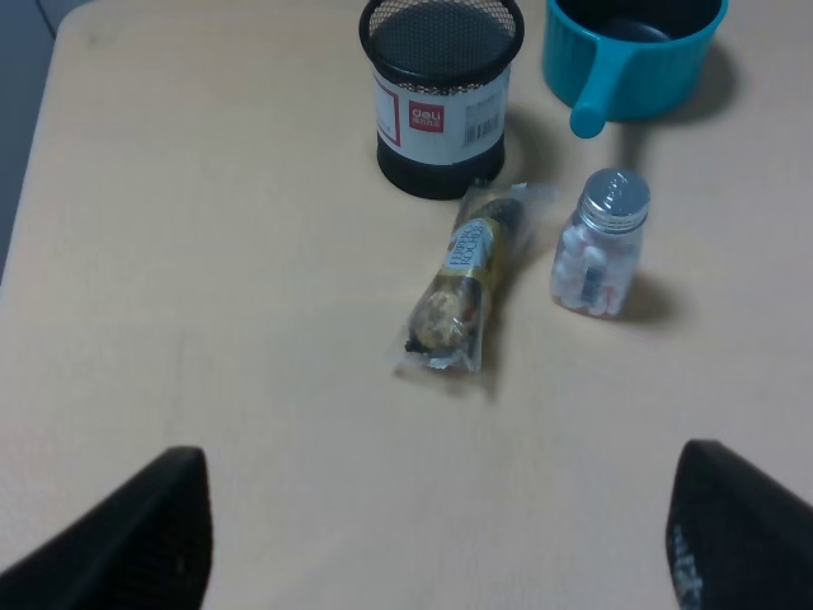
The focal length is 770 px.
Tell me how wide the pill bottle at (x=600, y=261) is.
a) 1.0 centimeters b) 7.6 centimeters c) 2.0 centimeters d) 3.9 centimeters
d
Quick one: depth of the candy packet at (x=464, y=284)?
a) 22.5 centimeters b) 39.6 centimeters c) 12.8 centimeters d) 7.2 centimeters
b
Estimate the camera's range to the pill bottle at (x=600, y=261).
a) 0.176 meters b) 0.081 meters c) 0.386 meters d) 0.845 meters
c
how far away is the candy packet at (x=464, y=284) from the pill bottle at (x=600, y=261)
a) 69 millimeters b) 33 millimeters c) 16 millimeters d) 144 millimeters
a
